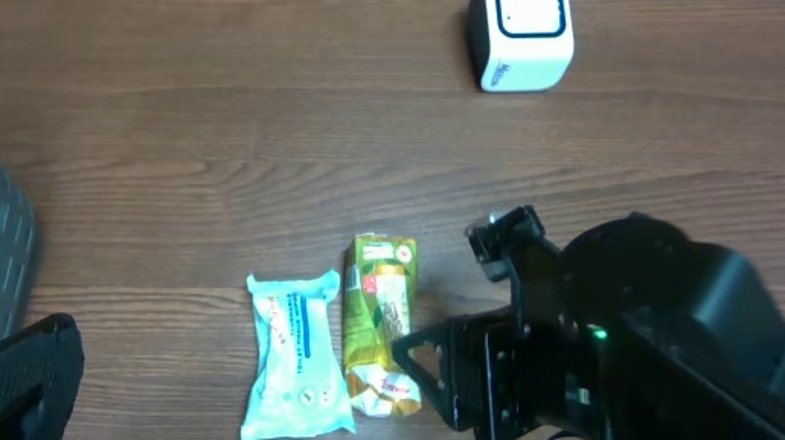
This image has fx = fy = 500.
Operator: What forward advance puts the fingertips level with the teal packet at x=297, y=408?
Robot: About 7.0 inches along the axis.
Operator: Work out how far left or right the teal packet at x=297, y=408 is from the claw.
Robot: 1.0 inches to the left, approximately.
Operator: After a 20 inches push forward along its pointing axis, is the end effector still shy of the green packet at x=383, y=256? Return a boolean.
Robot: false
Operator: wrist cam says up or down from the gripper's centerline for the teal packet at x=297, y=408?
Robot: The gripper should go down.
Operator: Do you need to move left to be aligned with the green packet at x=383, y=256? Return a boolean.
Robot: false
